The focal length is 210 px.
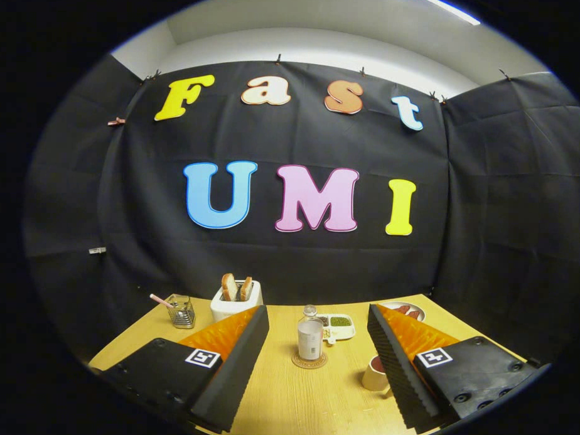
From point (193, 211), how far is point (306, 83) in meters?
0.877

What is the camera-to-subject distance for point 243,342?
88 millimetres

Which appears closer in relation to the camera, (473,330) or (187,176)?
(473,330)

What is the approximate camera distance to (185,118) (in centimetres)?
76.1

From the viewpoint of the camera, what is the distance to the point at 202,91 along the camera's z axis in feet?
2.529

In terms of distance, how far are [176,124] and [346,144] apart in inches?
31.50

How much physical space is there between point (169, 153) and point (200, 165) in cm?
18.2

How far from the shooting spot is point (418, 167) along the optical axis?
35.04 inches

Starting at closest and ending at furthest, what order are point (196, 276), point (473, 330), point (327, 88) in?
point (473, 330) < point (196, 276) < point (327, 88)

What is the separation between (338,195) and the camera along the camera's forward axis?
2.714ft

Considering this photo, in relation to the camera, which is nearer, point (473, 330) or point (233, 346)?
point (233, 346)

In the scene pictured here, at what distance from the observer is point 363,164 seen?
33.55 inches

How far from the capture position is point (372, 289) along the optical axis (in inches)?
33.31

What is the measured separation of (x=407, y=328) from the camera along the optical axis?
3.36 inches

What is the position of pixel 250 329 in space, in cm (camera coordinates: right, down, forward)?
(-2.6, 7.5, 10.4)

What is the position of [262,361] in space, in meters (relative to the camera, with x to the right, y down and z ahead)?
(-0.087, 0.401, 0.386)

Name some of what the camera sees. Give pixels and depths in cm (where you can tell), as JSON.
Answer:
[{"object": "plate", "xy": [407, 310]}, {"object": "wooden table", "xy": [305, 400]}, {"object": "white toaster", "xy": [234, 307], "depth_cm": 43.1}, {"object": "cream cup", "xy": [375, 373], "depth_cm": 23.3}, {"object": "wire basket", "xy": [182, 312]}, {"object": "small clear bottle", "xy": [310, 334]}]

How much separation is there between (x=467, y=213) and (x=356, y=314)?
2.847 feet
